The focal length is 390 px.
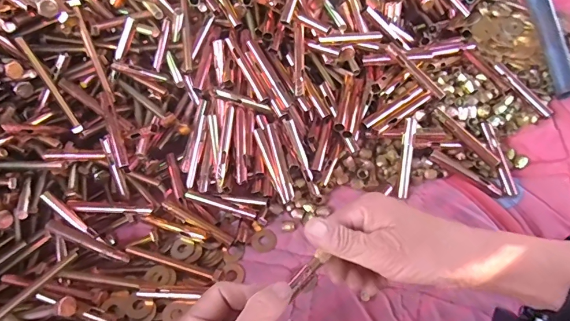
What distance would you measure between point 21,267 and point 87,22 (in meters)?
0.261

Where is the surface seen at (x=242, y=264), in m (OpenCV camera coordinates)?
(-0.042, 0.103, 0.387)

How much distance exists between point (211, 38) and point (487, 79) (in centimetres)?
32.6

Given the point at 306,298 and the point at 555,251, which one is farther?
the point at 306,298

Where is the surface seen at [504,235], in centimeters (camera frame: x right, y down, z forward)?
(14.7, 5.0, 26.1)

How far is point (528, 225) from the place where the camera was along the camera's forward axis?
0.392 meters

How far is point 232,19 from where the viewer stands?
1.383 feet

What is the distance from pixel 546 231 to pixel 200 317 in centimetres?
34.4

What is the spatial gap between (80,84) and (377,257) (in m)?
0.355

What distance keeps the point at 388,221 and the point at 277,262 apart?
0.149 m

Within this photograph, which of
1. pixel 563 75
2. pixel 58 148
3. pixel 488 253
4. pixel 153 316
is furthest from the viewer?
pixel 563 75

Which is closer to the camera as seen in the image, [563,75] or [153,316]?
[153,316]

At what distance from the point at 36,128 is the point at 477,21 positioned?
21.72 inches

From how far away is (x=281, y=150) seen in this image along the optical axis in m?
0.403

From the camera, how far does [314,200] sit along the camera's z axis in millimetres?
419

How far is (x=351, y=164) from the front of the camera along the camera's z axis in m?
0.429

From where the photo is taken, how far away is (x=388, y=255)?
26.2 cm

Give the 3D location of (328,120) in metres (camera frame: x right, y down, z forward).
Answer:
(0.046, -0.043, 0.420)

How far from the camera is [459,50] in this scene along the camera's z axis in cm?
49.4

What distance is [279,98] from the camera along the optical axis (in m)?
0.416

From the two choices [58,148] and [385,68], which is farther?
[385,68]

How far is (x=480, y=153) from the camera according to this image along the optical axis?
40.9 centimetres

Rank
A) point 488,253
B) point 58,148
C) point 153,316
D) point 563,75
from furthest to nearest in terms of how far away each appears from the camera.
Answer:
point 563,75 → point 58,148 → point 153,316 → point 488,253
